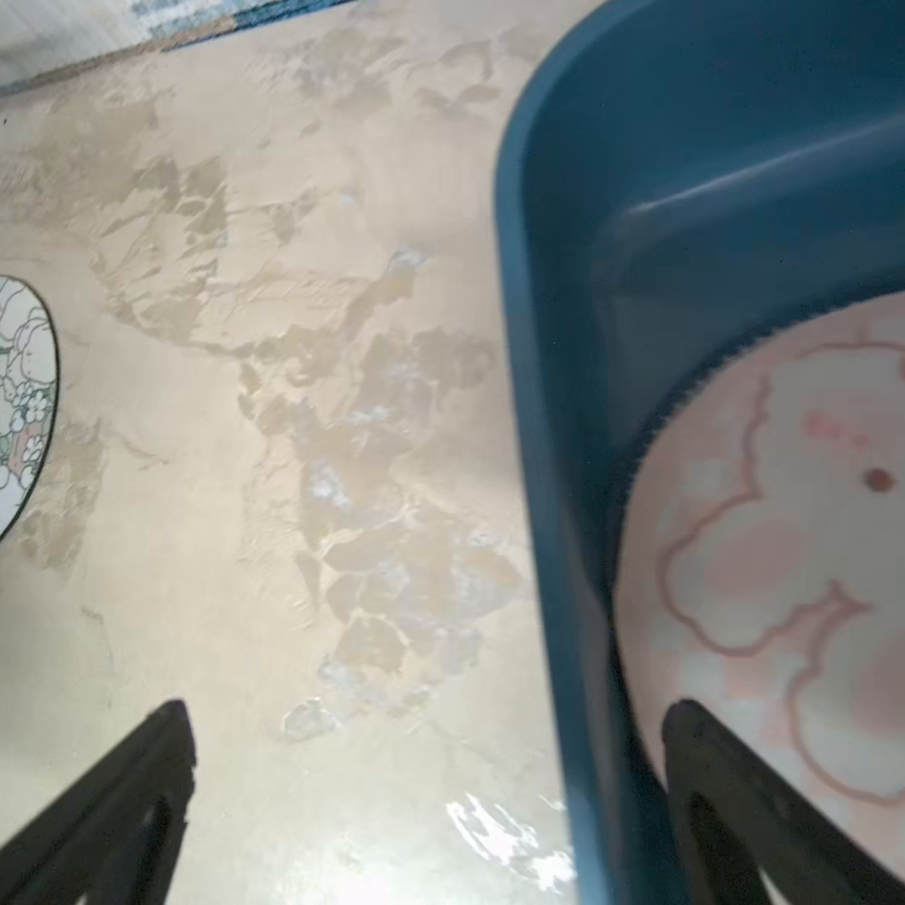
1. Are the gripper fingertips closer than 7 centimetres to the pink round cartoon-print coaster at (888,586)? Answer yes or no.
no
